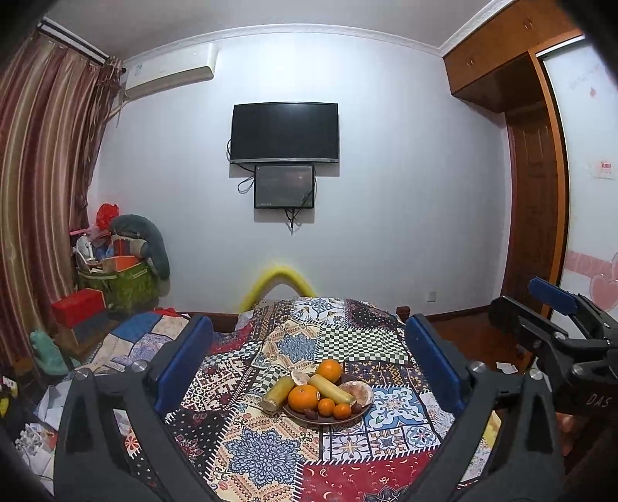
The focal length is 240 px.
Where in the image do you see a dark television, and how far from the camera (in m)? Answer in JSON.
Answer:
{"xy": [284, 133], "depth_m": 1.439}

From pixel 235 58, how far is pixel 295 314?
189.0cm

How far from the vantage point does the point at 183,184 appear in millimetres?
1508

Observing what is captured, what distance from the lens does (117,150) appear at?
4.589 feet

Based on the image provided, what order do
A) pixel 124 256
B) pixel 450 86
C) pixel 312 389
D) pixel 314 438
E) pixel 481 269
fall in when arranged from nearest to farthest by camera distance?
pixel 314 438
pixel 312 389
pixel 124 256
pixel 450 86
pixel 481 269

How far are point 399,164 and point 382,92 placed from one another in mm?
594

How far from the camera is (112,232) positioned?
1347 mm

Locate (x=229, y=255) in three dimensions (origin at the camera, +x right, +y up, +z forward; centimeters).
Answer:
(-57.3, -4.2, 162.5)

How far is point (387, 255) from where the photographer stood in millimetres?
1707

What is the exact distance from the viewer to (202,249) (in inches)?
63.01

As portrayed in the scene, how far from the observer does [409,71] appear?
4.700 ft

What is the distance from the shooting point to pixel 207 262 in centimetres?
161.9

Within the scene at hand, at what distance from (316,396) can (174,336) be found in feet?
2.60

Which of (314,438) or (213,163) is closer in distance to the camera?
(314,438)

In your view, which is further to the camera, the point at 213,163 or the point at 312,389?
the point at 213,163

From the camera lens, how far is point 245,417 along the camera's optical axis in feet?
1.14

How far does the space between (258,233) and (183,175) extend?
0.72m

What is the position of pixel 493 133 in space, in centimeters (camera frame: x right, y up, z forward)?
(176.3, 110.9, 155.9)

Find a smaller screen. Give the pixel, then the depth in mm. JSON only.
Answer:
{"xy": [284, 186], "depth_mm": 1497}
